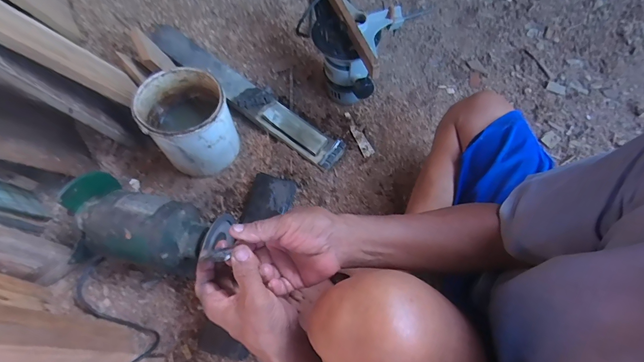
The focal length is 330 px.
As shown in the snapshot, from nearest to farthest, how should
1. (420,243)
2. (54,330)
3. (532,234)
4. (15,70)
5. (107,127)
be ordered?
(532,234) < (420,243) < (54,330) < (15,70) < (107,127)

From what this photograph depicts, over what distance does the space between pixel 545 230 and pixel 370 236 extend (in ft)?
0.58

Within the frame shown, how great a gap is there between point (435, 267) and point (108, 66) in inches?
32.21

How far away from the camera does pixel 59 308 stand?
692 mm

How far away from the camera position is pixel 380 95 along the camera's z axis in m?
0.91

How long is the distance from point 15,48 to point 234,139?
1.279ft

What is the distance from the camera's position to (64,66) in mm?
638

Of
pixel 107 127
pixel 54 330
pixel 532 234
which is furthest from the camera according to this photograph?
pixel 107 127

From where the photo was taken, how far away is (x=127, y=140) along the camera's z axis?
2.612 ft

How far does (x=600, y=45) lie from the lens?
2.930 ft

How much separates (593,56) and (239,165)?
3.343 ft

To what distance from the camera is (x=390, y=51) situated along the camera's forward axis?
3.198 feet

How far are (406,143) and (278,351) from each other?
621 millimetres

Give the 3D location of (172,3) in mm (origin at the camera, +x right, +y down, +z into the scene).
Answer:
(-458, -548, 1065)

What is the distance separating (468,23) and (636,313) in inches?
39.42

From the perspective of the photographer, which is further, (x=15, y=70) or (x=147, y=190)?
(x=147, y=190)

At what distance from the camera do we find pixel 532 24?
0.94m

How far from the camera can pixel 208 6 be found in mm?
1085

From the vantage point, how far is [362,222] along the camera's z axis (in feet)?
1.24

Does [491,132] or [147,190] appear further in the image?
[147,190]

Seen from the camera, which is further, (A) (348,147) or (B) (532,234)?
(A) (348,147)

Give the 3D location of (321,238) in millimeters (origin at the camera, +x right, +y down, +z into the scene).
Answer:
(0, 63, 360)

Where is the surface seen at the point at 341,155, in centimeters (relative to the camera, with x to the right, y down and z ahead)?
(5.0, -6.2, 81.8)
